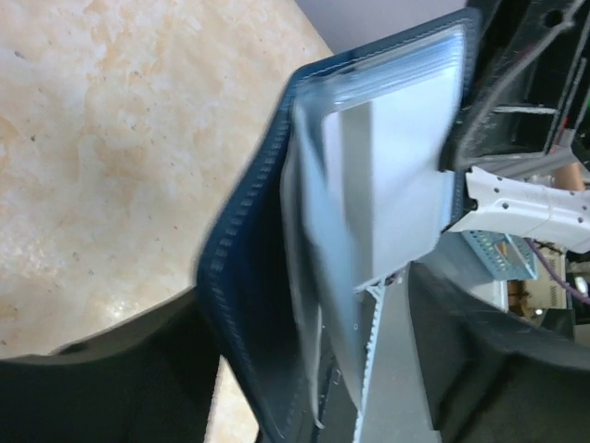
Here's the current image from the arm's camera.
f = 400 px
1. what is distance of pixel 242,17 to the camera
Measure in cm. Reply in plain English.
In this image, the depth of pixel 242,17 is roughly 47.3 centimeters.
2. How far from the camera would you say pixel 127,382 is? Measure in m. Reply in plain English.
In camera coordinates, pixel 127,382 has a depth of 0.066 meters.
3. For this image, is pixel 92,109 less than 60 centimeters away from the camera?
yes
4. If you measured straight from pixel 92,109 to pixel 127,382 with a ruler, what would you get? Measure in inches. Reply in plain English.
The real-world distance between pixel 92,109 and pixel 127,382 is approximately 11.6 inches.
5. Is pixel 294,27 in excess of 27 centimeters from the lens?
yes
